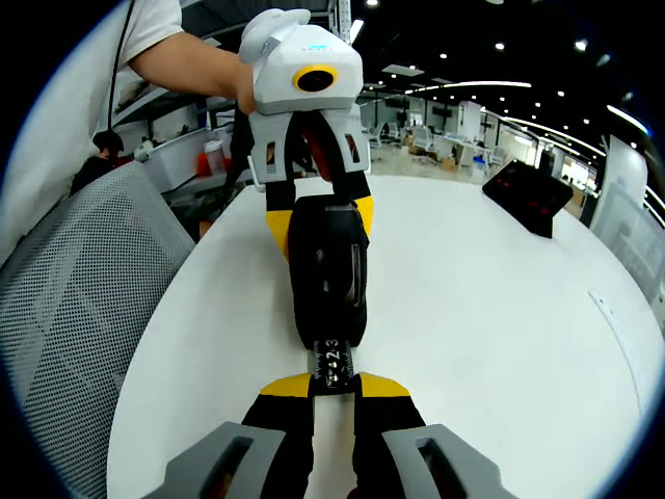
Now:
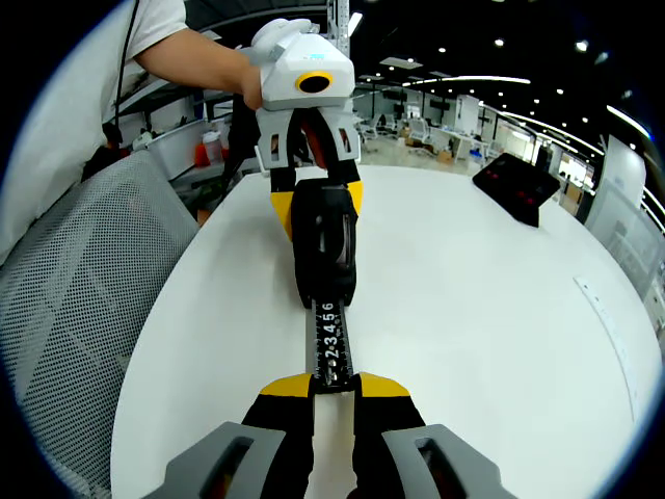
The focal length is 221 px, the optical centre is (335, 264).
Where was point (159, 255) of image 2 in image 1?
[152, 273]
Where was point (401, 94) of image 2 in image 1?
[404, 101]
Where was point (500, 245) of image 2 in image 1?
[516, 261]
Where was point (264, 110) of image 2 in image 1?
[258, 114]
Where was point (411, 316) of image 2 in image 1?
[427, 349]
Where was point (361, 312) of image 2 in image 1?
[371, 346]
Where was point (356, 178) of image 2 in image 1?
[366, 193]
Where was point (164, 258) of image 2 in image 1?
[157, 276]
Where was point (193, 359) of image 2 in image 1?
[186, 395]
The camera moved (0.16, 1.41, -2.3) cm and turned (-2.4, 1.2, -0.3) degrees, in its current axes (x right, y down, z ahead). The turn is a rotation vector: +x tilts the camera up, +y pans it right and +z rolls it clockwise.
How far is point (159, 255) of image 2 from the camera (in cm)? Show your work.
Same point in image 1: (152, 273)
Lens distortion: too large to triangulate
Estimated depth ≈ 22.0 cm
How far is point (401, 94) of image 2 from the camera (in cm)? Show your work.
Same point in image 1: (404, 101)
Lens distortion: too large to triangulate
Estimated depth ≈ 413.7 cm
